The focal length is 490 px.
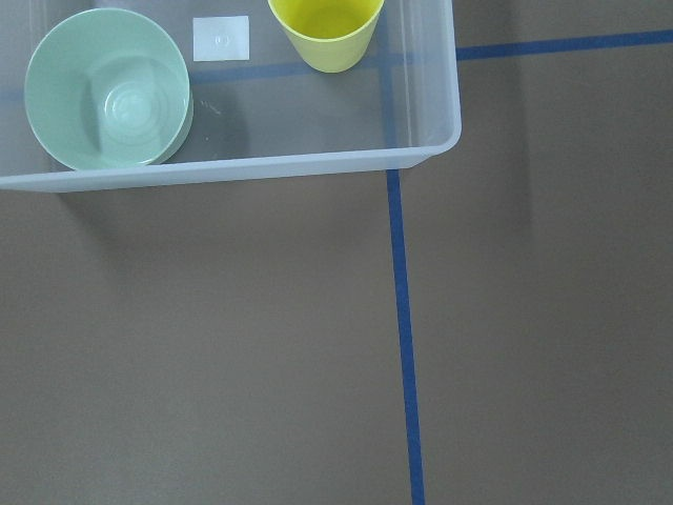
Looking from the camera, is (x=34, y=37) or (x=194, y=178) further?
(x=34, y=37)

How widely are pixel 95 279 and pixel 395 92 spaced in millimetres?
280

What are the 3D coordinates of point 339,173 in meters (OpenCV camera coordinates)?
(0.002, -0.064, 0.380)

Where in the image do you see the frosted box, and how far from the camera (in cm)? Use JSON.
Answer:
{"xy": [422, 157], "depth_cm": 30.4}

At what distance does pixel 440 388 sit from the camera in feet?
1.253

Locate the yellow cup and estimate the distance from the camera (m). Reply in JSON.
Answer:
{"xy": [325, 31], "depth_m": 0.384}

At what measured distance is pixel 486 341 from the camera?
38.1 cm

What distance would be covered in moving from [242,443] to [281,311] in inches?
4.27

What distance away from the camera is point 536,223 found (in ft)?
1.245

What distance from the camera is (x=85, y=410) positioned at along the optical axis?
39.0cm

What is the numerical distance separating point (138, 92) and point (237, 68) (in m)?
0.081

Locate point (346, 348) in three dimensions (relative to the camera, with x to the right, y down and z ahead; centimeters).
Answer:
(0.7, 7.3, 38.4)

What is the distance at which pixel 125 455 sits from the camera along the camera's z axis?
0.389 metres

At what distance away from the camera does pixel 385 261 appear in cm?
38.3

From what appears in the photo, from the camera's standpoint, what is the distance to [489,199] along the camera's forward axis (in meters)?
0.381

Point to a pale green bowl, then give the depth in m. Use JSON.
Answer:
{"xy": [105, 91], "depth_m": 0.386}

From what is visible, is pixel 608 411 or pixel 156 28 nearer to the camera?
pixel 156 28

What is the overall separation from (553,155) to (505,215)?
59 millimetres

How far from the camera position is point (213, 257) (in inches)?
15.23

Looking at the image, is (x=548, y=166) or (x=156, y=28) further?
(x=548, y=166)
